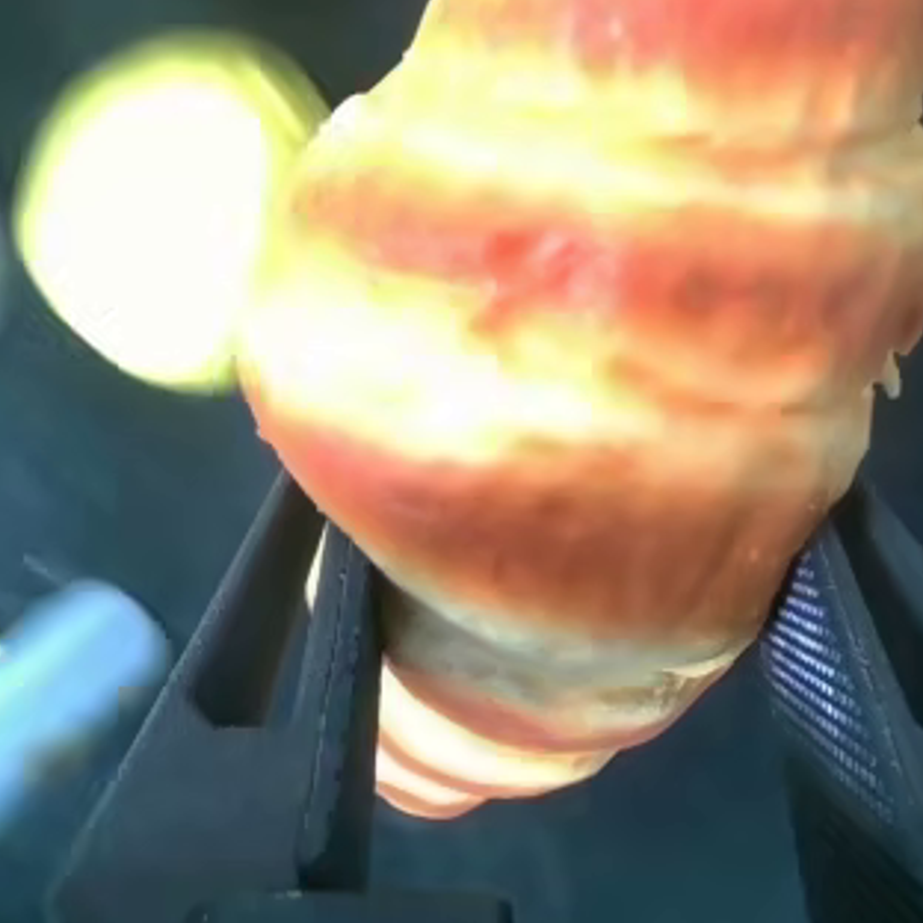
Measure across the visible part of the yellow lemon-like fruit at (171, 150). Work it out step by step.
Physical size: about 8.6 cm
Endpoints: (101, 352), (212, 33)
Size in pixels = sqrt((212 - 101)^2 + (352 - 33)^2) = 338 px
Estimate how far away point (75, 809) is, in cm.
36.6
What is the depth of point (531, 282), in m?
0.076
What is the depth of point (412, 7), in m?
0.226
